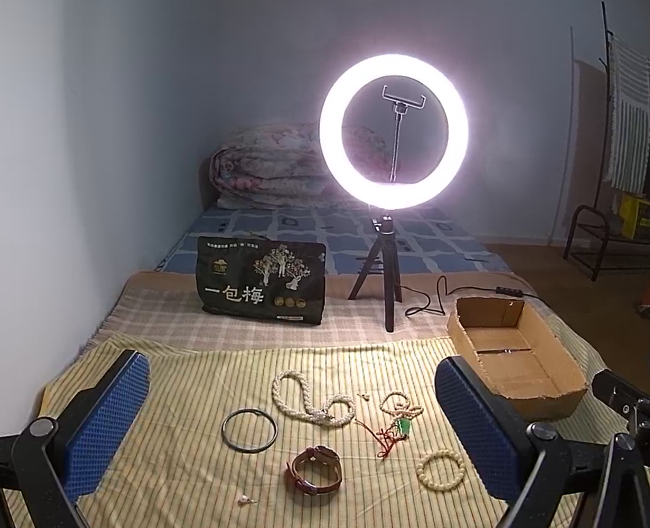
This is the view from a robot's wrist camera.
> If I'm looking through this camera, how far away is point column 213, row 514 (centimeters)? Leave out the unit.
27.7
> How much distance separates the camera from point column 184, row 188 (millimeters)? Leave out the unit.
1071
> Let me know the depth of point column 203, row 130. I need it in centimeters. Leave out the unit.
126.2
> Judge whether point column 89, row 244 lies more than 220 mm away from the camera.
Yes
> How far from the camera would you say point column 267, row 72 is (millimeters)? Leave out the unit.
1550
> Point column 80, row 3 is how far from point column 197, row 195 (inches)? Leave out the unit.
35.5
